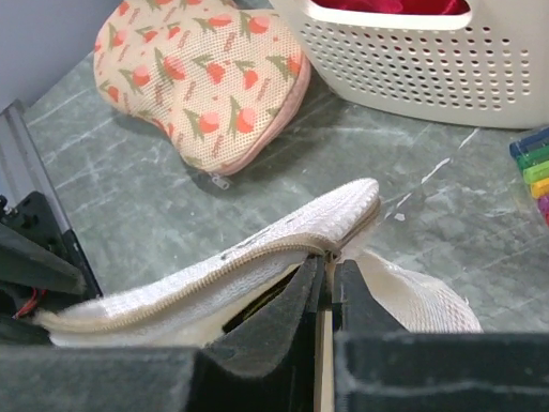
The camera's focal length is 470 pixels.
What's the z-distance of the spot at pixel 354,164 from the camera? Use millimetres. 406 millimetres, roughly.
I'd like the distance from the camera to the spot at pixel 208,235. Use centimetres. Looks like 45.1 centimetres.
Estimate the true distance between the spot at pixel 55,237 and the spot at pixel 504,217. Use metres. About 0.458 metres, straight-line.
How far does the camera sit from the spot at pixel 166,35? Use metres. Maybe 0.505 metres.
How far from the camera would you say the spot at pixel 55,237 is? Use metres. Close to 0.540 metres.
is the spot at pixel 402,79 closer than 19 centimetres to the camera No.
